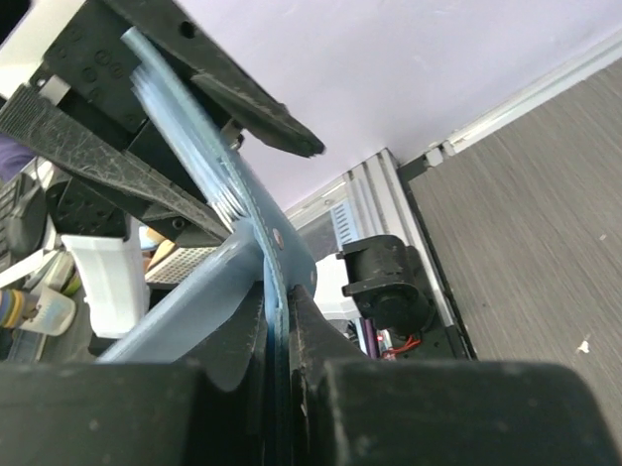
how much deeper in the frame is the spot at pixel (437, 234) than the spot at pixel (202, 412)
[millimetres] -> It's 562 millimetres deeper.
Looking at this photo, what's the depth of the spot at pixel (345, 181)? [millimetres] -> Estimated at 769 millimetres.
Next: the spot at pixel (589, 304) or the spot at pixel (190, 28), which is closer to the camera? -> Looks like the spot at pixel (190, 28).
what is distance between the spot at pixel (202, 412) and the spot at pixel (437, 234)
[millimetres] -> ~592 millimetres
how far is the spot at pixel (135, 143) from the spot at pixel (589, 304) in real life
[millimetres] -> About 454 millimetres, straight-line.
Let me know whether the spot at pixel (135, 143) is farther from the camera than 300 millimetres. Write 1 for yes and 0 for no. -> 0
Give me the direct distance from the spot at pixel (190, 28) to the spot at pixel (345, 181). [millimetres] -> Somewhere around 598 millimetres.
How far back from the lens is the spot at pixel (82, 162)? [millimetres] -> That's 167 millimetres.
